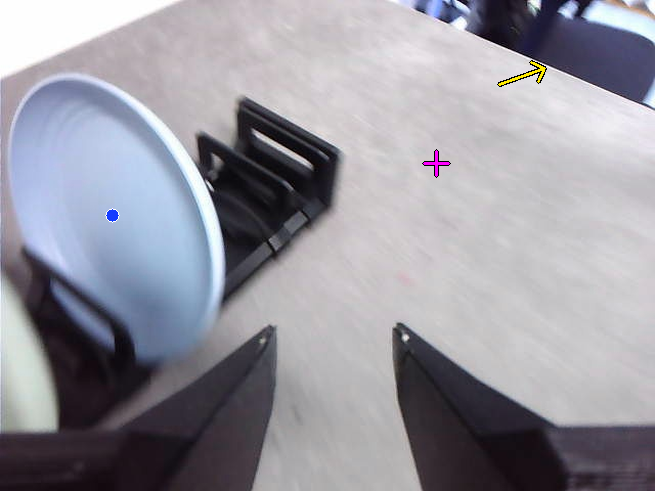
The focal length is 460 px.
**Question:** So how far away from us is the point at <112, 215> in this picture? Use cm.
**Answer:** About 32.6 cm.

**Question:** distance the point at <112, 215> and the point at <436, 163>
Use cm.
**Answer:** About 35.2 cm, straight-line.

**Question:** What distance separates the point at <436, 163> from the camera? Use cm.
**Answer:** Depth: 53.6 cm.

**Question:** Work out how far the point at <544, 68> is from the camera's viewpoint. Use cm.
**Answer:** About 68.4 cm.

